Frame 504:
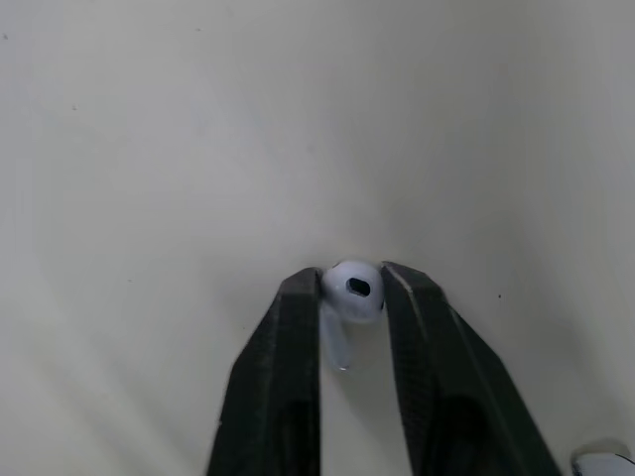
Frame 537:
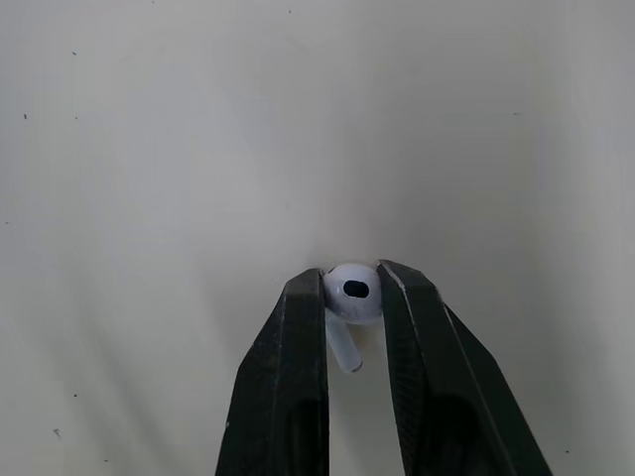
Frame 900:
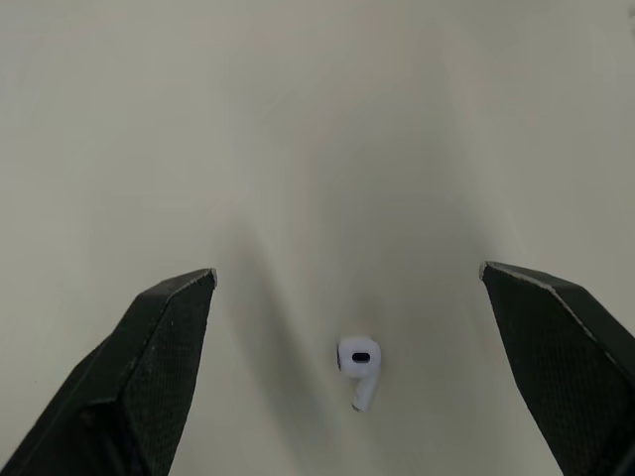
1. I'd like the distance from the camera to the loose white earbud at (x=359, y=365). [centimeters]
13.3 cm
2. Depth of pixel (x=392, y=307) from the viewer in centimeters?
13.5 cm
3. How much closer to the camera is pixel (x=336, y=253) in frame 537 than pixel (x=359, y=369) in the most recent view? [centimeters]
3.2 cm
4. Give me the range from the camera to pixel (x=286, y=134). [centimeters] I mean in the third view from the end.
9.3 cm
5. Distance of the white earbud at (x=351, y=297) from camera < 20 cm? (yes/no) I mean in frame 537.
Yes
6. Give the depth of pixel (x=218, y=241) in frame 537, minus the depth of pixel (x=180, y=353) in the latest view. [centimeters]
2.6 cm
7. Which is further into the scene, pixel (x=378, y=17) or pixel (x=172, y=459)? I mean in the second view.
Pixel (x=172, y=459)
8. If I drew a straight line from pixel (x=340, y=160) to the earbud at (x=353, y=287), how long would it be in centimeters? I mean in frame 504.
3.1 cm
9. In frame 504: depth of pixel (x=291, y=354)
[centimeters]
6.7 cm
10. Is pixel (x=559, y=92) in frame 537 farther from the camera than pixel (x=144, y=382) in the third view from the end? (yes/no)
No
